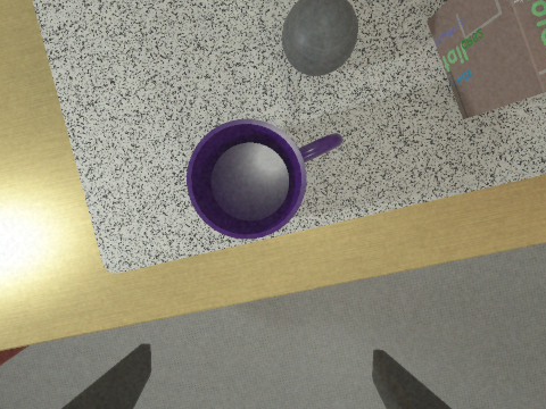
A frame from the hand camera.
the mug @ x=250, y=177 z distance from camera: 26.0 centimeters
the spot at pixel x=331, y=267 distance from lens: 27.3 centimeters
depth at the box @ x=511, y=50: 20.5 centimeters
